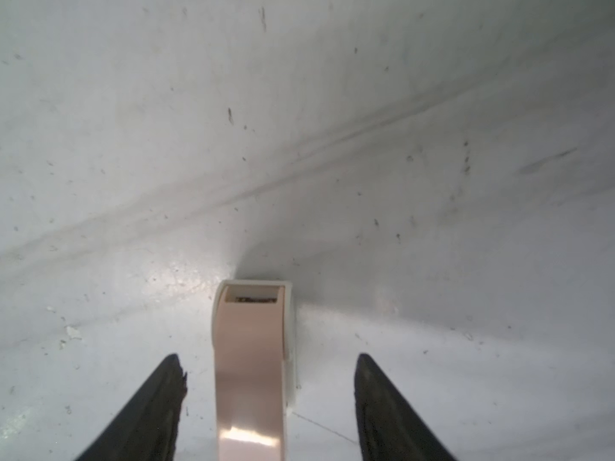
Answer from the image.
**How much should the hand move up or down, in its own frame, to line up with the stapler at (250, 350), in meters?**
The gripper's vertical error to the stapler at (250, 350), expressed in its own frame, is 0.007 m up.

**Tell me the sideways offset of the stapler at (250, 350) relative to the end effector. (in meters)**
The lateral move that lines the hand up with the stapler at (250, 350) is 0.006 m to the left.

